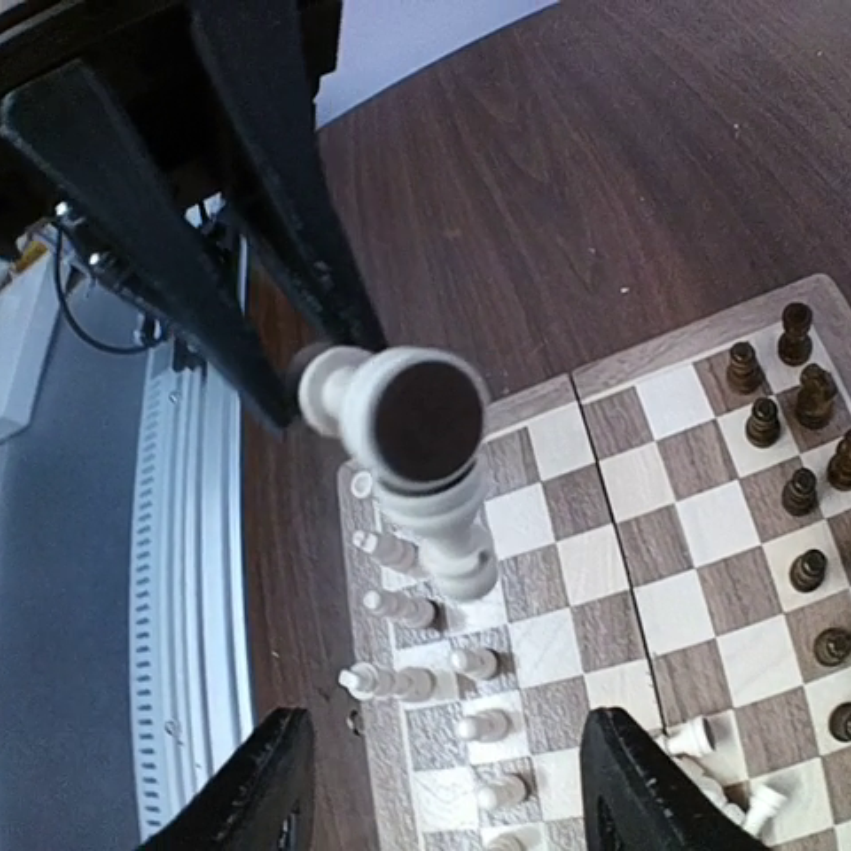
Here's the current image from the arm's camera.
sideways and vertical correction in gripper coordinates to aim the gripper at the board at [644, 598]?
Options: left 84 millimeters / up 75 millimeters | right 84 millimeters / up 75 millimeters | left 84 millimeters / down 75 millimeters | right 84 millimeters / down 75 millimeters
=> right 84 millimeters / down 75 millimeters
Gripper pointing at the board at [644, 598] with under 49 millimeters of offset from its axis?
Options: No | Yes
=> No
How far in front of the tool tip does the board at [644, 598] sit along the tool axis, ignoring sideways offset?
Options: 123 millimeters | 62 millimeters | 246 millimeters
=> 123 millimeters
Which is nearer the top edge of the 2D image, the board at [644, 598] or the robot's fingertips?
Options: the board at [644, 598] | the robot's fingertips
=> the board at [644, 598]
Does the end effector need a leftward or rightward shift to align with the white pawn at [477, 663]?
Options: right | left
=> right
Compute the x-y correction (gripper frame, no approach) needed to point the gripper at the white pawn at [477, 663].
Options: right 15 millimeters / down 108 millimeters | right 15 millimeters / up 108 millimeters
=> right 15 millimeters / down 108 millimeters
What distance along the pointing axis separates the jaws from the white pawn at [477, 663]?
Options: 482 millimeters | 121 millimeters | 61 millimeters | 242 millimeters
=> 121 millimeters
